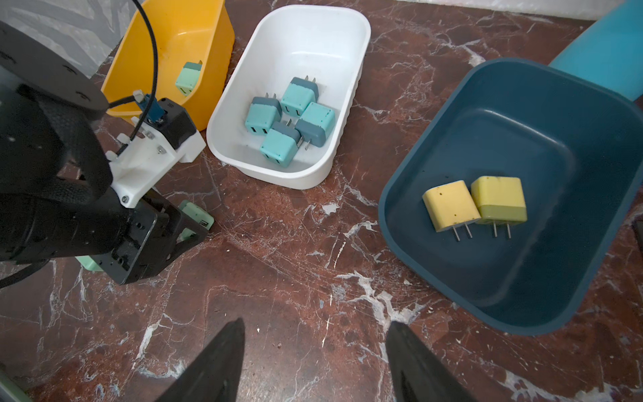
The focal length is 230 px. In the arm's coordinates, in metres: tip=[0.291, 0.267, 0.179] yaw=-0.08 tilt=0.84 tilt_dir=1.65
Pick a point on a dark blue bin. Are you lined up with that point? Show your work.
Dark blue bin: pixel (521, 285)
Where the gripper would land, going straight down: (342, 309)
Gap right in the image ≈ 0.178 m
Gap up in the image ≈ 0.023 m
Image right, in the arm's axes = (cos(yaw), sin(yaw)) = (cos(-0.08), sin(-0.08)) = (0.997, -0.080)
Image up, in the arm's axes = (-sin(yaw), cos(yaw)) = (0.080, 0.997)
Move = gap right × image right + gap up × image up = 0.178 × (0.997, -0.080) + 0.023 × (0.080, 0.997) = (0.179, 0.009) m
Target = tip + move = (0.291, 0.267) + (0.179, 0.009) = (0.470, 0.276) m
Distance to move = √(0.179² + 0.009²) = 0.179 m
Lined up (within 0.02 m)? 0.179 ≥ 0.02, so no
